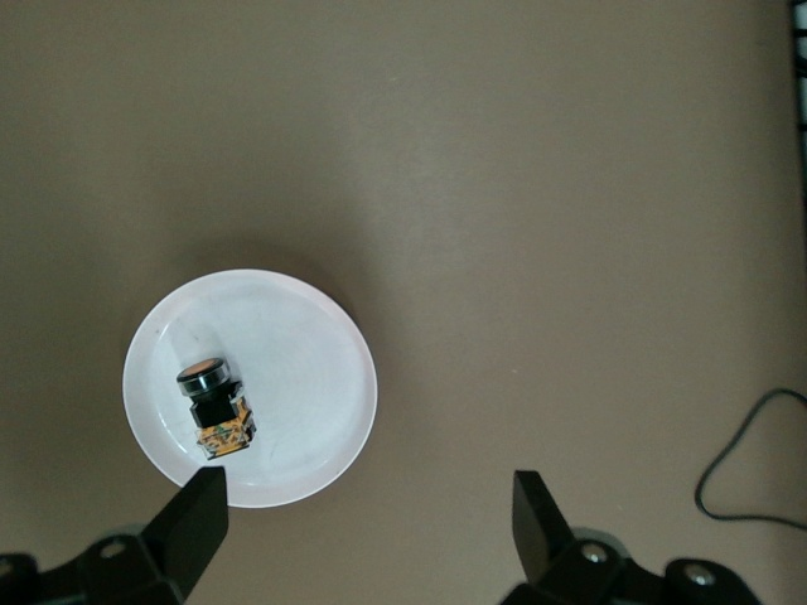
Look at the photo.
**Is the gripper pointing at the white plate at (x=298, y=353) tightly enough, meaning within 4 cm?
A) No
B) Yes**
A

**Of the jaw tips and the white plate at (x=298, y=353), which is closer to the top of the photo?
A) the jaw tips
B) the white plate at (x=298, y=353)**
B

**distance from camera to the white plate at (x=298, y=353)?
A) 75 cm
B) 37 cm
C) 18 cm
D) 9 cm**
B

